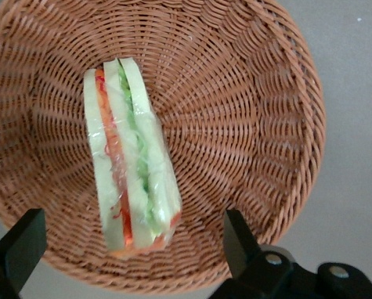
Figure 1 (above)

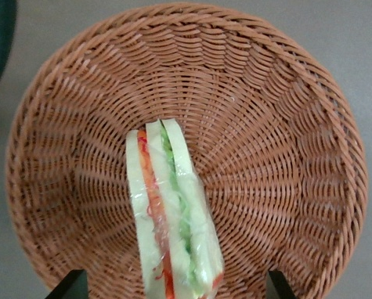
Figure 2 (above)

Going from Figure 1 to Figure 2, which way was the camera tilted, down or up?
Up.
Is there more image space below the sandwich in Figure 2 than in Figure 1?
No.
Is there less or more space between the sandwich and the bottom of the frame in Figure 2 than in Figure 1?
Less.
